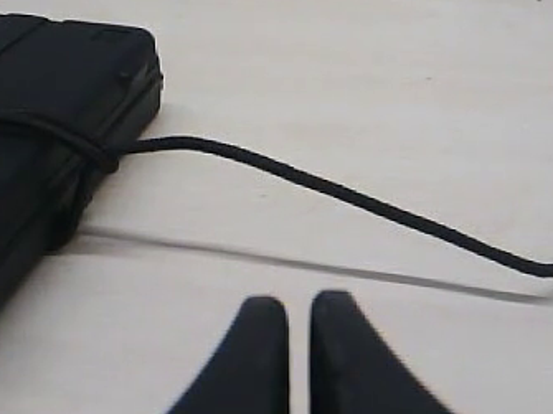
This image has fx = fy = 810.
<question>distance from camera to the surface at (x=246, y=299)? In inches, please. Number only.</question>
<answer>14.8</answer>
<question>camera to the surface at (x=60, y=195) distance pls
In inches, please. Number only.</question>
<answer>15.3</answer>
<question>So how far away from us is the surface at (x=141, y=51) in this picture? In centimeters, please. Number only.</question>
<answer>45.6</answer>
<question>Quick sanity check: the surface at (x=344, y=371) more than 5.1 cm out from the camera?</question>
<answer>yes</answer>
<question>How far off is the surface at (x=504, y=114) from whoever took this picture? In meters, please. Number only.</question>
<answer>0.519</answer>
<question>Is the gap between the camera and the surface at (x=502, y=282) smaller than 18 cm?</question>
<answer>no</answer>
